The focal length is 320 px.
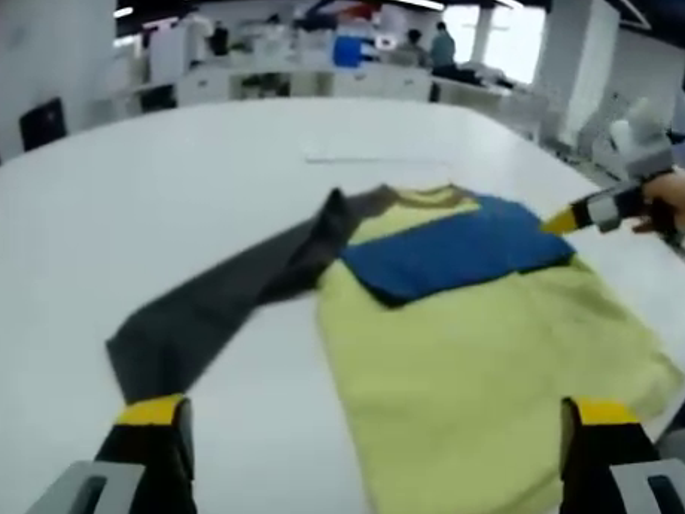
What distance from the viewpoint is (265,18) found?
15.297 feet

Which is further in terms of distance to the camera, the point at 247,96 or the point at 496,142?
the point at 247,96

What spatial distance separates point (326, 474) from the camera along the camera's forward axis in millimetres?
158

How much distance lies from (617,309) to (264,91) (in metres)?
5.044

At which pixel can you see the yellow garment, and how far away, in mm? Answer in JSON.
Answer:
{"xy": [480, 364], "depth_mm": 221}

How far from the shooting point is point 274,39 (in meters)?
1.848

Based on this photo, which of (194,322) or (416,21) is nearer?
(194,322)

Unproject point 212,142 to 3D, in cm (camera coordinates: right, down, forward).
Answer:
(-27.9, -24.1, 59.8)

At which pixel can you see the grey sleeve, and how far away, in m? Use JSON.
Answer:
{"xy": [228, 289], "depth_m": 0.269}

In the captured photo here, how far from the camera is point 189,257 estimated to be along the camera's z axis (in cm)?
30.8

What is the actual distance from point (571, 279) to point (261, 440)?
36.6cm

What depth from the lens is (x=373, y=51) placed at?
180.00 inches

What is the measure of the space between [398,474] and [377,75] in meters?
2.491

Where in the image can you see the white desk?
(64, 231)

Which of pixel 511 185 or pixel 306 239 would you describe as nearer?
pixel 306 239

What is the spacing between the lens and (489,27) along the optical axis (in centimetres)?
445.7

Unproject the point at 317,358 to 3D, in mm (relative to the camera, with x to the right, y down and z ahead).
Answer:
(-19, 75, 228)

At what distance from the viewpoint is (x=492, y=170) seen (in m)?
0.573

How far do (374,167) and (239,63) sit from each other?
2.394m

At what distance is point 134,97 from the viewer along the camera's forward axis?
2.760 metres
